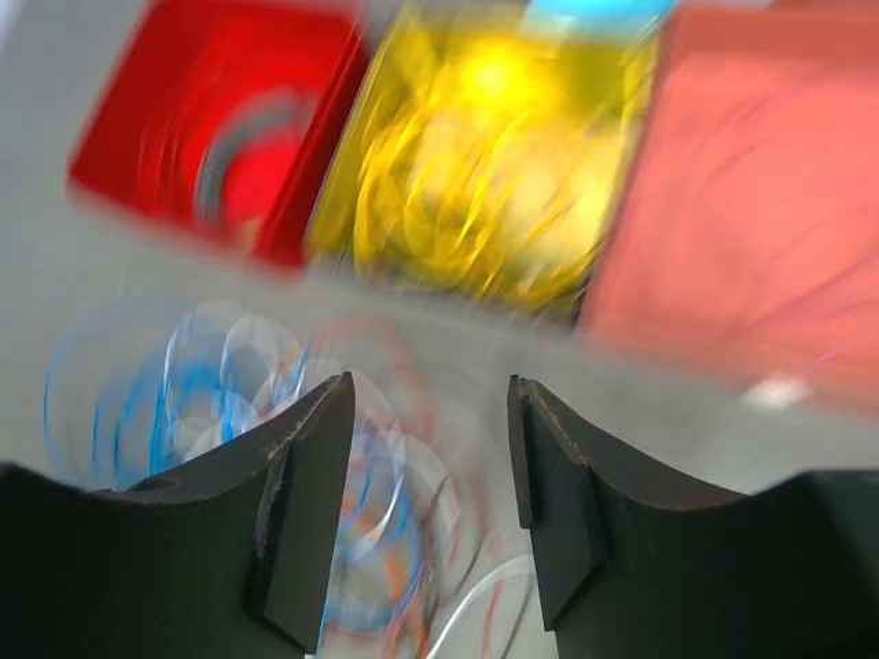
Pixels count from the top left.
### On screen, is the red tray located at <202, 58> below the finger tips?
no

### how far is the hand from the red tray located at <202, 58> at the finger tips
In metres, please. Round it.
0.43 metres

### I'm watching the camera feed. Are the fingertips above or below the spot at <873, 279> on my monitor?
below

